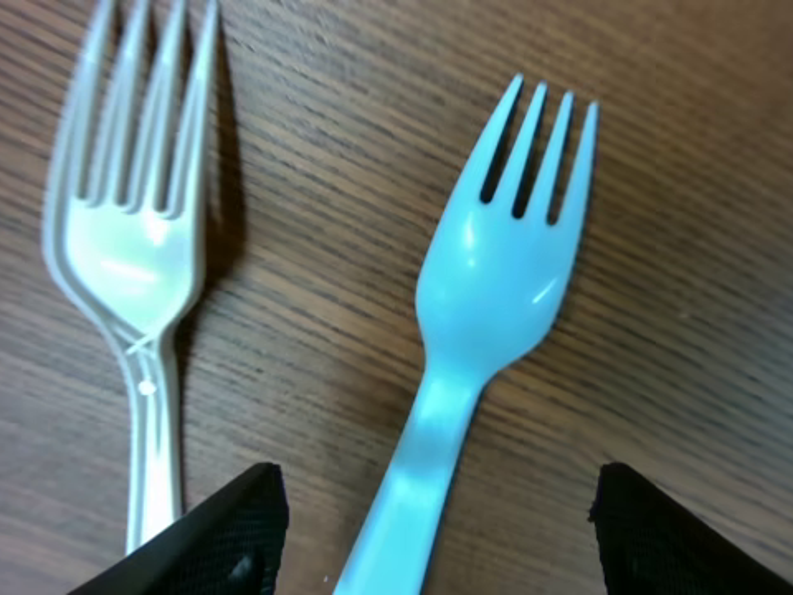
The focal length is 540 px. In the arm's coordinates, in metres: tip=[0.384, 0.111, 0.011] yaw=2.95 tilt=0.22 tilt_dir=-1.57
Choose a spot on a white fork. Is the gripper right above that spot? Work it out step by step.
White fork: pixel (123, 199)
Where the gripper would land: (443, 441)
Gap right in the picture: about -0.059 m
Gap up in the picture: about 0.050 m
Picture right, in the arm's axes = (cos(yaw), sin(yaw)) = (cos(2.95), sin(2.95)) = (-0.982, 0.190)
Picture up, in the arm's axes = (-sin(yaw), cos(yaw)) = (-0.190, -0.982)
Move = gap right * picture right + gap up * picture up = -0.059 * (-0.982, 0.190) + 0.050 * (-0.190, -0.982) = (0.048, -0.060) m
Target = tip + move = (0.384, 0.111) + (0.048, -0.060) = (0.432, 0.051) m
Length of the move = sqrt(0.048^2 + (-0.060)^2) = 0.077 m
Lined up (within 0.02 m)? 0.077 >= 0.02, so no
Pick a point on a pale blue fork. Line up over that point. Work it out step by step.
Pale blue fork: pixel (494, 278)
Where the gripper would land: (443, 441)
Gap right in the picture: about 0.008 m
Gap up in the picture: about 0.036 m
Picture right, in the arm's axes = (cos(yaw), sin(yaw)) = (cos(2.95), sin(2.95)) = (-0.982, 0.190)
Picture up, in the arm's axes = (-sin(yaw), cos(yaw)) = (-0.190, -0.982)
Move = gap right * picture right + gap up * picture up = 0.008 * (-0.982, 0.190) + 0.036 * (-0.190, -0.982) = (-0.015, -0.034) m
Target = tip + move = (0.384, 0.111) + (-0.015, -0.034) = (0.369, 0.077) m
Length of the move = sqrt((-0.015)^2 + (-0.034)^2) = 0.037 m
Lined up before the move (within 0.02 m)? 0.037 >= 0.02, so no
